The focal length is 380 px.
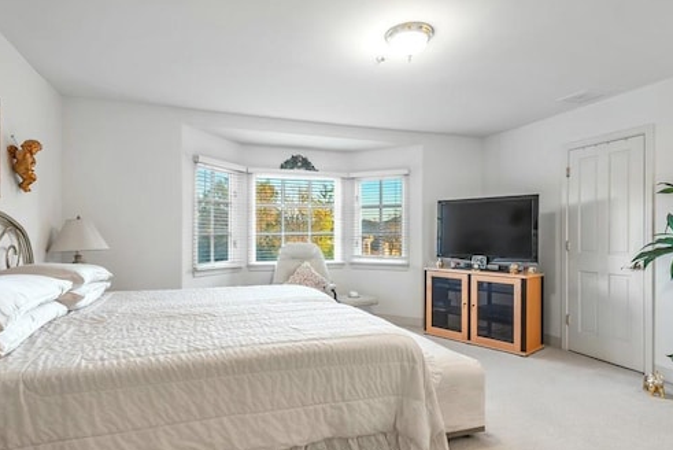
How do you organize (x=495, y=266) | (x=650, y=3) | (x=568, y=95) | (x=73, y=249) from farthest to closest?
(x=495, y=266)
(x=568, y=95)
(x=73, y=249)
(x=650, y=3)

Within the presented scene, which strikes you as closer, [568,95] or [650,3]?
[650,3]

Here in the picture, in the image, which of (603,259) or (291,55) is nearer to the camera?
(291,55)

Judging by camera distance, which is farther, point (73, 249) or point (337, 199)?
point (337, 199)

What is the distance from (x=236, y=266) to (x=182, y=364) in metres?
3.26

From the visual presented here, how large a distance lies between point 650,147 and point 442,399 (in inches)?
118

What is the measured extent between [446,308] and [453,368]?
2459 millimetres

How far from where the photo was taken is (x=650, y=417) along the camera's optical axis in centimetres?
253

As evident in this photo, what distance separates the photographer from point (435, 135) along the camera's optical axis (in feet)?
16.6

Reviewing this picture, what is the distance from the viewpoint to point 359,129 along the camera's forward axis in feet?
15.4

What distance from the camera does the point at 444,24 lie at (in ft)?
7.78

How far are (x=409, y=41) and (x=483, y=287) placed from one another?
2830 millimetres

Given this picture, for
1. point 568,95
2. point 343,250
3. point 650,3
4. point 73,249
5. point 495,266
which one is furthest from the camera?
point 343,250

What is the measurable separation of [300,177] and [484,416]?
367cm

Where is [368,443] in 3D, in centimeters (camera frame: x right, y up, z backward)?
(14, -99, -165)

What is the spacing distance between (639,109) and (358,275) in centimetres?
342

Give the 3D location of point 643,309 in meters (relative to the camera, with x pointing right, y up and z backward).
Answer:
(2.72, -0.76, -3.38)

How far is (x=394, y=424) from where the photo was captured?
5.47 feet

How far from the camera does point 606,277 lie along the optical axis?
3.72 m

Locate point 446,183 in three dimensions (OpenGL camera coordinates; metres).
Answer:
(1.45, 0.54, -5.07)

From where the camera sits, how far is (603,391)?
2962mm

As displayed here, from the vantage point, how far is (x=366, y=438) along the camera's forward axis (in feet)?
5.41

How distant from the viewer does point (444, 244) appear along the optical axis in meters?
4.76
